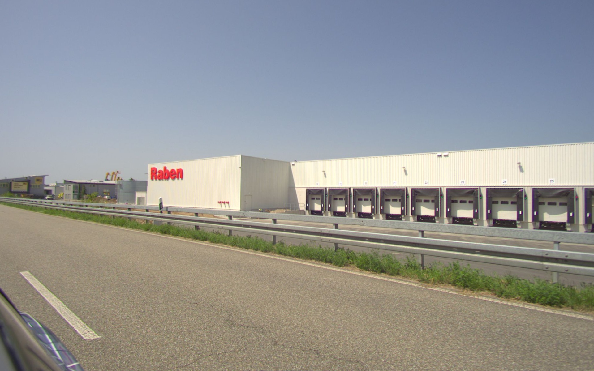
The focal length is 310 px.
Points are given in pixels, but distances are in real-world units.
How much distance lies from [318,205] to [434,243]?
27.9m

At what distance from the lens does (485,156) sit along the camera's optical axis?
34.6 m

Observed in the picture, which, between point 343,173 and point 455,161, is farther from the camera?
point 343,173

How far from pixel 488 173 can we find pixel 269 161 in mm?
28571

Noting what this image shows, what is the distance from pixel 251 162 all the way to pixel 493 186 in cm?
3003

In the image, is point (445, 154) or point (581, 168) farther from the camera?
point (445, 154)

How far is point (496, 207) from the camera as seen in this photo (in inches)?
1336

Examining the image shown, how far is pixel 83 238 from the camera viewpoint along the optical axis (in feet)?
33.4

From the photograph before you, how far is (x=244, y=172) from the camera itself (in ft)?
142

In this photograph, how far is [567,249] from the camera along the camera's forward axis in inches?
167

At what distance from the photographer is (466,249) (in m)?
18.7

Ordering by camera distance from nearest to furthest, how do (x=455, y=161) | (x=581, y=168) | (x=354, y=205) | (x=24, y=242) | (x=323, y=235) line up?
(x=24, y=242)
(x=323, y=235)
(x=581, y=168)
(x=455, y=161)
(x=354, y=205)

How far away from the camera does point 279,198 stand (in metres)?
49.3

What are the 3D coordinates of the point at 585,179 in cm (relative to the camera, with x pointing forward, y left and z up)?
(2956, -2807, 46)

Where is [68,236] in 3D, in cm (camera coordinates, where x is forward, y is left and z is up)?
(1060, 769, -175)

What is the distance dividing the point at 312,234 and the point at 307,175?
24250 millimetres

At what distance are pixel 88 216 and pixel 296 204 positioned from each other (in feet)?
115

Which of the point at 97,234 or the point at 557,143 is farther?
the point at 557,143

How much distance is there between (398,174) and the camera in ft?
132

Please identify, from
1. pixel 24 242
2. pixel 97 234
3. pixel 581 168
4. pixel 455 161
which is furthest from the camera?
pixel 455 161

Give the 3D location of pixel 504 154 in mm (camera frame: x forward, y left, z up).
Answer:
(33503, -23017, 3150)

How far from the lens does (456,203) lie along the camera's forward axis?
36.3 meters

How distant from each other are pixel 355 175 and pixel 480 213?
52.7ft
